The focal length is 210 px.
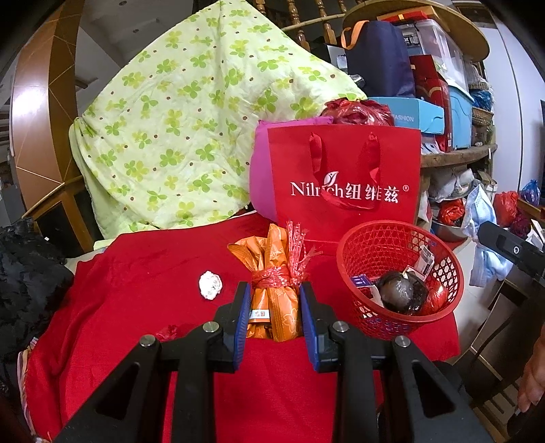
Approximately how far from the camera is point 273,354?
332 mm

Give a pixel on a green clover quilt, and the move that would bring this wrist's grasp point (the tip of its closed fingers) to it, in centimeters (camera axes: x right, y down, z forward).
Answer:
(177,112), offset (-50.0, -67.2, 75.7)

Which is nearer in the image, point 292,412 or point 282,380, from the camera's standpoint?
point 292,412

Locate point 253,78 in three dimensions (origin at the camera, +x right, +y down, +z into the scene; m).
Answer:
(-0.075, -0.640, 0.689)

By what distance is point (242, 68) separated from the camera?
70.5 centimetres

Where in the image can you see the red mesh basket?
(402, 276)

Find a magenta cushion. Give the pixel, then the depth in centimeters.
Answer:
(260, 177), 73.0 centimeters

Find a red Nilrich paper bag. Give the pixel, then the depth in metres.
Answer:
(344, 181), 0.444 metres

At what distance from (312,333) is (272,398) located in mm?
285

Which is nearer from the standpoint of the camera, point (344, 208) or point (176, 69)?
point (344, 208)

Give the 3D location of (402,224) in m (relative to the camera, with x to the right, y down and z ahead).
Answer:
(0.273, -0.019, 0.378)

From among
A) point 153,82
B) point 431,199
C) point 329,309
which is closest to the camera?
point 329,309

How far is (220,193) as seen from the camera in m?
1.010

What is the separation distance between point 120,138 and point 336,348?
124.1 cm

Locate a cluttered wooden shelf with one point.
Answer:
[456, 157]

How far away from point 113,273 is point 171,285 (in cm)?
28.8

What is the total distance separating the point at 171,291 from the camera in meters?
0.530

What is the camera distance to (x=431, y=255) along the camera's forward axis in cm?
30.5

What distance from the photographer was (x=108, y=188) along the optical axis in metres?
0.784

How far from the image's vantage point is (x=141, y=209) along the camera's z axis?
858 millimetres

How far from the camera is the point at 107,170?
79.9cm

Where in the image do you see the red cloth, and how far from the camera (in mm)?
[136,324], 428 mm

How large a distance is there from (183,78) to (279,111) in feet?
2.038
